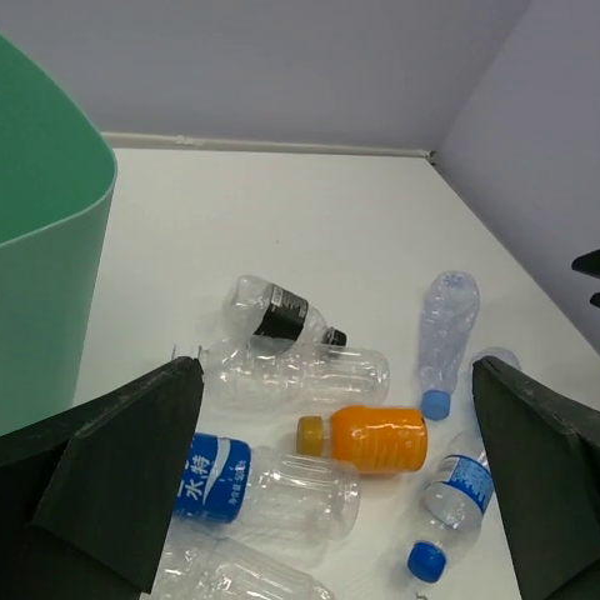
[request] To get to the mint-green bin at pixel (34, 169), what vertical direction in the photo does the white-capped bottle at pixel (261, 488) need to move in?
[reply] up
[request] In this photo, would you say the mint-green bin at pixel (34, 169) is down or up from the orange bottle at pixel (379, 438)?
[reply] up
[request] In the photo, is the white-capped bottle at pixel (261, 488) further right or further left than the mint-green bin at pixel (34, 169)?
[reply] right
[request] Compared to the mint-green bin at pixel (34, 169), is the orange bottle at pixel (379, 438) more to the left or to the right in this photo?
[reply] right
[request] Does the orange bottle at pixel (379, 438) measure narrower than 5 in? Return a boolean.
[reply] true
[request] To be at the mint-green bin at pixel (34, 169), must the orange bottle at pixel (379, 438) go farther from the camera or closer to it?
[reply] closer
